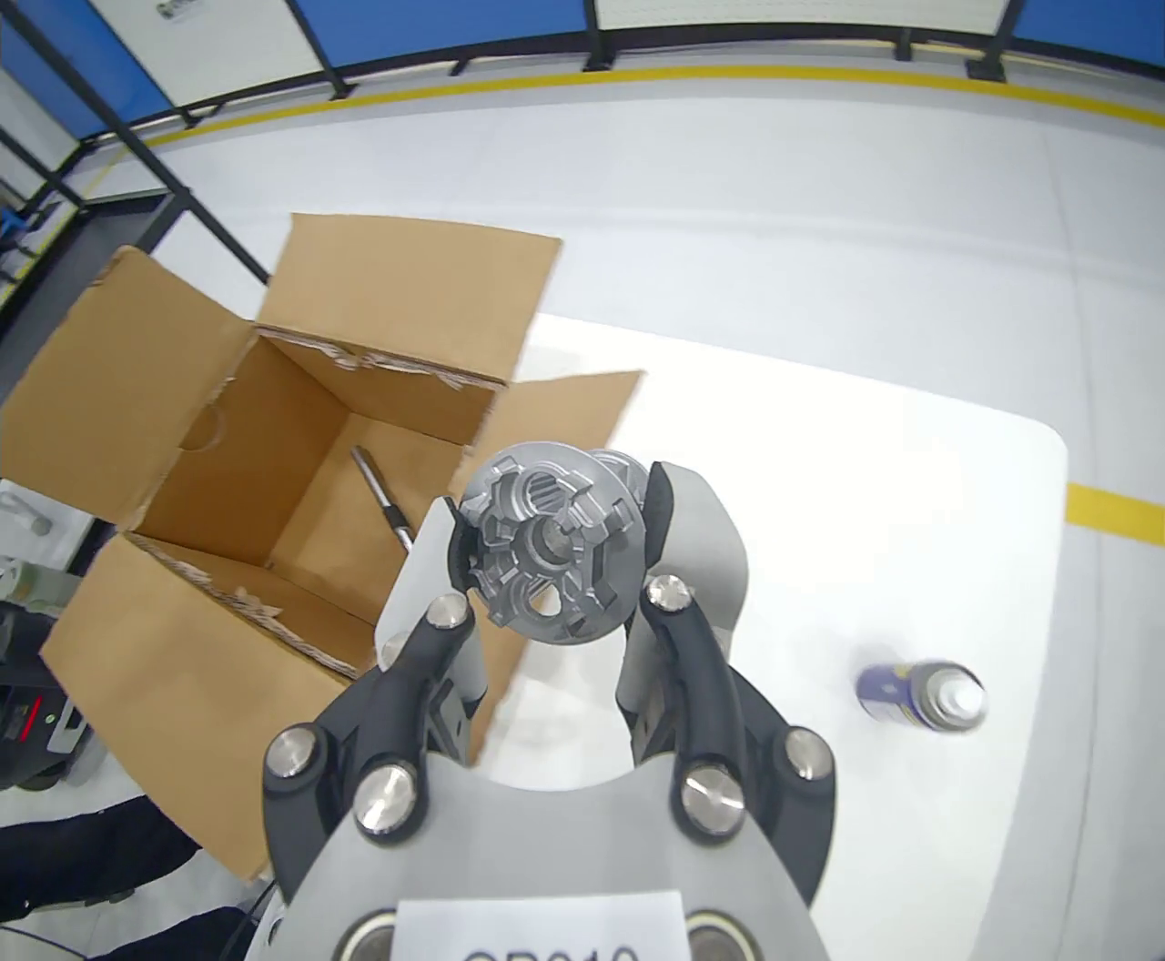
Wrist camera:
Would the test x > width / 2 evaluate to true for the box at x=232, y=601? no
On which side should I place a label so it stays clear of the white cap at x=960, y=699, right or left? left
